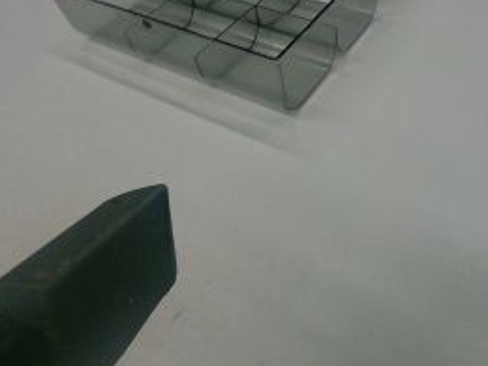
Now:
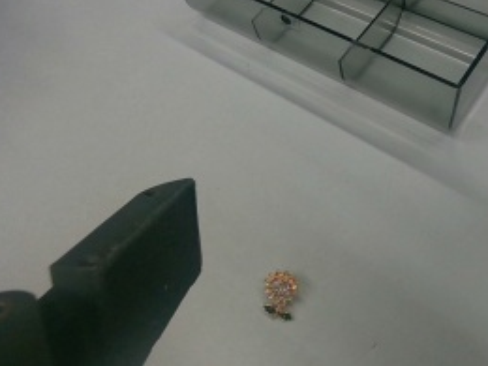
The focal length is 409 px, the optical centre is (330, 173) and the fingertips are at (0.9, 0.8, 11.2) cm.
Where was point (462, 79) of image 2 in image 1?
[280, 54]
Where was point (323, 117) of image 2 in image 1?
[189, 110]
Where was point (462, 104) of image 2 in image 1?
[296, 86]
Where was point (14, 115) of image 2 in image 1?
out of view
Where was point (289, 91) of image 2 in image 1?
[161, 93]
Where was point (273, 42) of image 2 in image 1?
[148, 55]
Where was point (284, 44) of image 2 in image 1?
[158, 56]
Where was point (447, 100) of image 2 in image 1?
[277, 79]
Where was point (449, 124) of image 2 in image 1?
[286, 105]
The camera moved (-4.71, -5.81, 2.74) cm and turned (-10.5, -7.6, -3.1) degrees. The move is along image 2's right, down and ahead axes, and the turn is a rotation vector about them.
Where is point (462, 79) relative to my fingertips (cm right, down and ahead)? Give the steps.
In image 1: (280, 54)
Lens distortion: small
Corrected for the turn = (280, 54) rotated by (10.5, 7.6, 3.1) degrees = (342, -33)
Shift in x = 342 - 462 = -120 px
Pixels from centre = 342 - 330 = 12 px
Depth = (focal length * move right - pixels from centre * move ahead) / shift = (409 * (-4.71) - 12 * 2.74) / (-120) = (-1926.39 - 32.88) / (-120) = -1959.27 / (-120) = 16.3 cm
Right of the camera = (x - centre x) * depth / focal length = (462 - 330) * 16.3 / 409 = 5.3 cm
Down from the camera = (y - centre y) * depth / focal length = (79 - 173) * 16.3 / 409 = -3.7 cm
From the fingertips = (right, down, depth) - fingertips = (5.3, -3.7, 16.3) - (0.9, 0.8, 11.2) = (4.4, -4.5, 5.1) cm
Between the fingers? no
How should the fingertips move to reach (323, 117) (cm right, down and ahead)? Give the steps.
In image 1: (189, 110)
Lens distortion: small
Corrected for the turn = (189, 110) rotated by (10.5, 7.6, 3.1) degrees = (248, 28)
Shift in y = 28 - 117 = -89 px
Pixels from centre = 28 - 173 = -145 px
Depth = (focal length * move down - pixels from centre * move ahead) / shift = (409 * (-5.81) - (-145) * 2.74) / (-89) = (-2376.29 - (-397.3)) / (-89) = -1978.99 / (-89) = 22.2 cm
Right of the camera = (x - centre x) * depth / focal length = (323 - 330) * 22.2 / 409 = -0.4 cm
Down from the camera = (y - centre y) * depth / focal length = (117 - 173) * 22.2 / 409 = -3.0 cm
From the fingertips = (right, down, depth) - fingertips = (-0.4, -3.0, 22.2) - (0.9, 0.8, 11.2) = (-1.3, -3.8, 11.0) cm
Between the fingers? no
